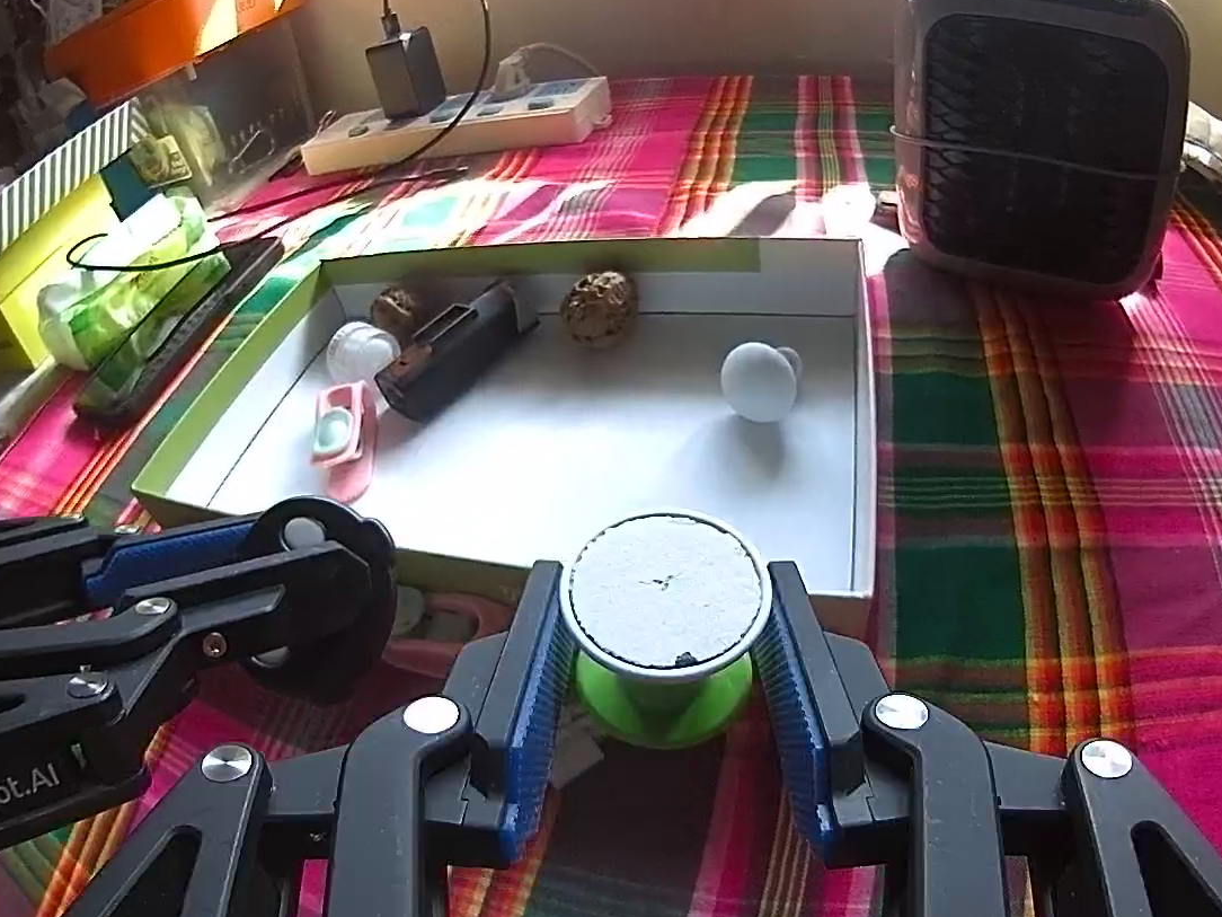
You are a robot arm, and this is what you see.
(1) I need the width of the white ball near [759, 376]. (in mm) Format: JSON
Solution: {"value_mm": 24}
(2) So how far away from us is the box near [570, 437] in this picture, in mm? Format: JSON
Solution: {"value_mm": 234}
